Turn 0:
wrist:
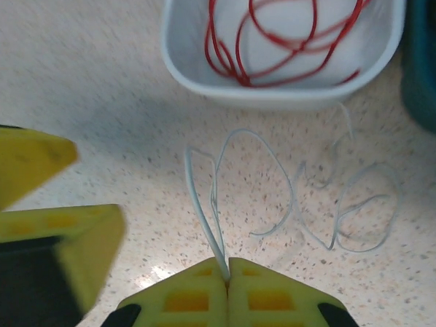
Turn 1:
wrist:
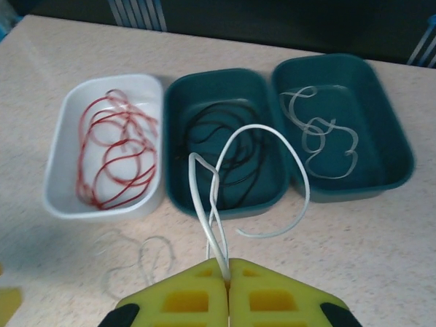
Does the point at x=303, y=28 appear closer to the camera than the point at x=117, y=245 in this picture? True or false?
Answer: False.
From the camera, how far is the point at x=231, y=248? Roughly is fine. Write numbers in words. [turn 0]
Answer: Twenty-four centimetres.
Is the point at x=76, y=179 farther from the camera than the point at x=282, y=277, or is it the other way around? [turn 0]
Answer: The point at x=76, y=179.
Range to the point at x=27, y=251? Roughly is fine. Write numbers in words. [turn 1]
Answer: Forty-two centimetres.
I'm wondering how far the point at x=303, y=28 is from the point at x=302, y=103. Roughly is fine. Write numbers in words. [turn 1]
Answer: Fifteen centimetres.
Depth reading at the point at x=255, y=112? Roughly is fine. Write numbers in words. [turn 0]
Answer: Twenty-five centimetres.
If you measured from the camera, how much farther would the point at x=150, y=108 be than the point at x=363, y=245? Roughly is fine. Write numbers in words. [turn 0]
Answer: Seven centimetres.
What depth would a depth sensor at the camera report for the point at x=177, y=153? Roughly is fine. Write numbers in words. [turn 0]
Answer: Twenty-seven centimetres.
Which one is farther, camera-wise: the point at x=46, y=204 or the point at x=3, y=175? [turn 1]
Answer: The point at x=3, y=175.
